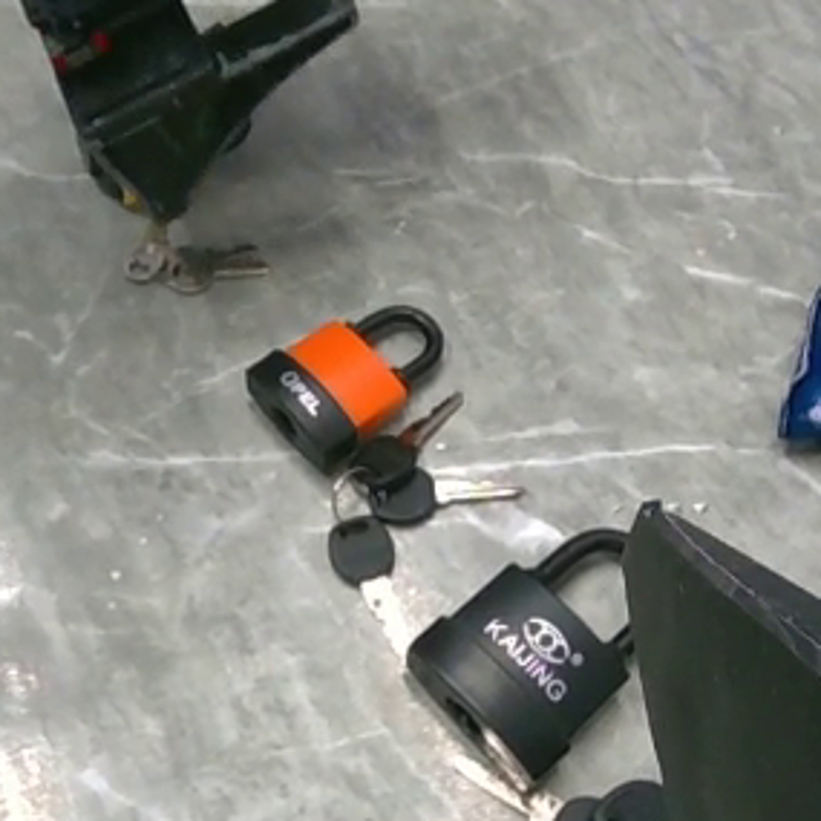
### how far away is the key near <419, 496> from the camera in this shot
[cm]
40.6 centimetres from the camera.

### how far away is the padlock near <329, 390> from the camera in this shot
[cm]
40.6 centimetres from the camera.

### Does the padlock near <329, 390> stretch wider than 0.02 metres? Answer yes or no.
Yes

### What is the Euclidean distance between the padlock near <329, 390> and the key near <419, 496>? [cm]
Roughly 5.0 centimetres in a straight line.

